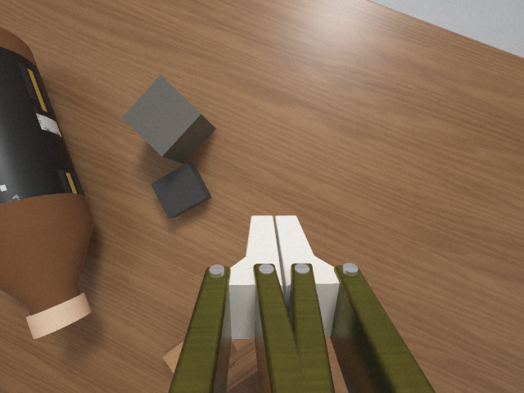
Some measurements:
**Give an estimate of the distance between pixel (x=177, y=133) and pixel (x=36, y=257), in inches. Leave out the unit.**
4.0

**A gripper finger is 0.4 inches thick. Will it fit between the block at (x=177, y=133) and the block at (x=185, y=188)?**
No

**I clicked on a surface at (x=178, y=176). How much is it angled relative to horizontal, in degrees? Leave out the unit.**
0

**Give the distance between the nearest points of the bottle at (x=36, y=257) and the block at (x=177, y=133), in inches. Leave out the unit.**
1.9

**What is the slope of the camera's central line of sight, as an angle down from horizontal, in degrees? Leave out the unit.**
85

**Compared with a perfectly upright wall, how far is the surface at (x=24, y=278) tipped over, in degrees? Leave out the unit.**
55

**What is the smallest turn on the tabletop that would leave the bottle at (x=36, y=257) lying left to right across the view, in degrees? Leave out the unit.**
68

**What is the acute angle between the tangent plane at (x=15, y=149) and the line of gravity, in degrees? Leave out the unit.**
35

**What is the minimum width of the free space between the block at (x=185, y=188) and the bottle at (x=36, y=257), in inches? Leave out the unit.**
1.7

